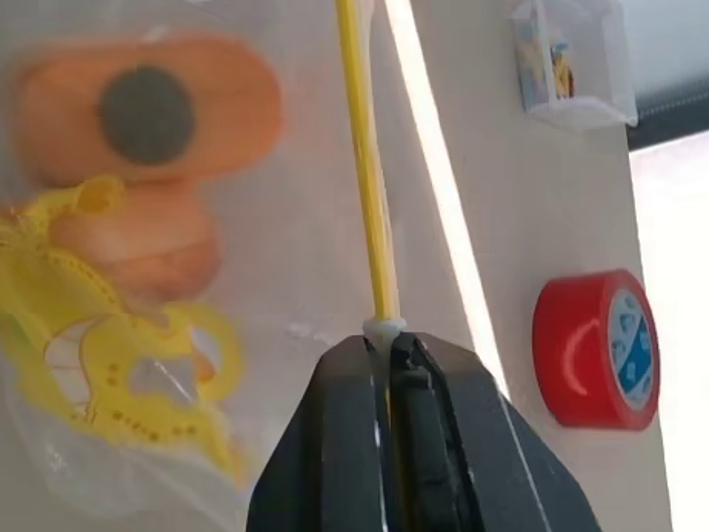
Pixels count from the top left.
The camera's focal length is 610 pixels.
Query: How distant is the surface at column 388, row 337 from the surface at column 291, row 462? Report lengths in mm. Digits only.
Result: 31
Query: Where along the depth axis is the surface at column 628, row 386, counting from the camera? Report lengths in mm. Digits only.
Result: 416
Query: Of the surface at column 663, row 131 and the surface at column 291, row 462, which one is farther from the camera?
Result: surface at column 663, row 131
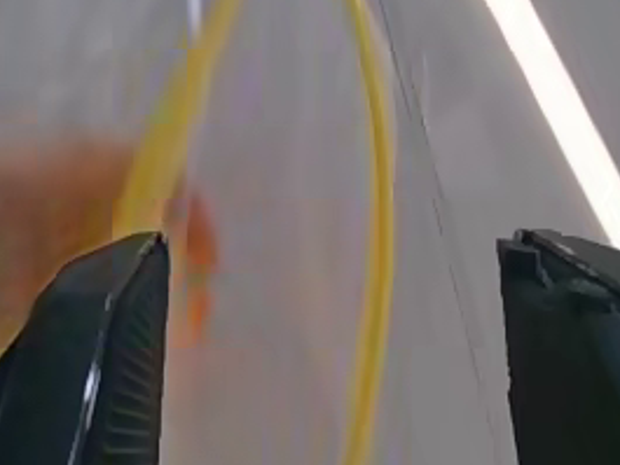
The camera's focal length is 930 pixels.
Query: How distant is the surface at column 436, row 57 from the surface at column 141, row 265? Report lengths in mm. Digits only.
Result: 286
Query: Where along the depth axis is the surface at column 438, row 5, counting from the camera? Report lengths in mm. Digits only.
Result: 364
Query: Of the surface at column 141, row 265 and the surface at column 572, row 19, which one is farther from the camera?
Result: surface at column 572, row 19
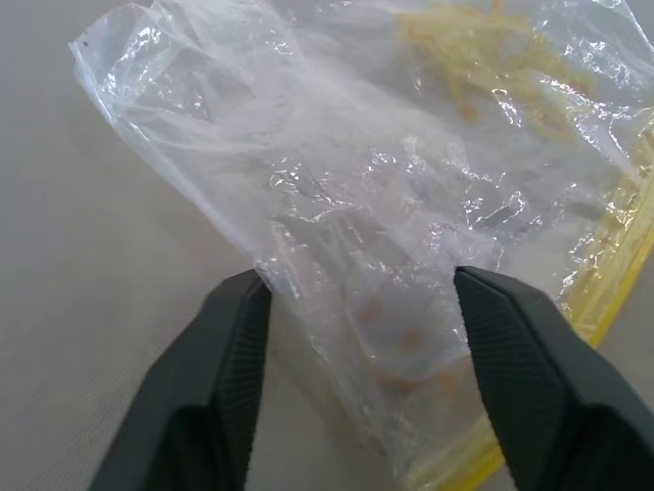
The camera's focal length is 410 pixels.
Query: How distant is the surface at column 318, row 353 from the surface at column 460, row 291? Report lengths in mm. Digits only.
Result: 37
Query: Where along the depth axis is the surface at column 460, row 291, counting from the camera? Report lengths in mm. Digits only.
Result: 94
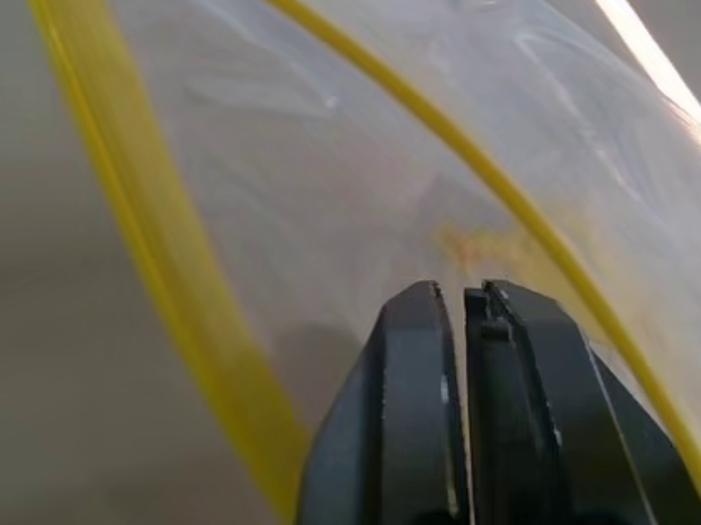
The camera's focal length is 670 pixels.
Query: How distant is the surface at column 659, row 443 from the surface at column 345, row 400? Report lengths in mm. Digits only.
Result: 31
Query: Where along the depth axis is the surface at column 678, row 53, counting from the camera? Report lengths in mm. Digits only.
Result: 278
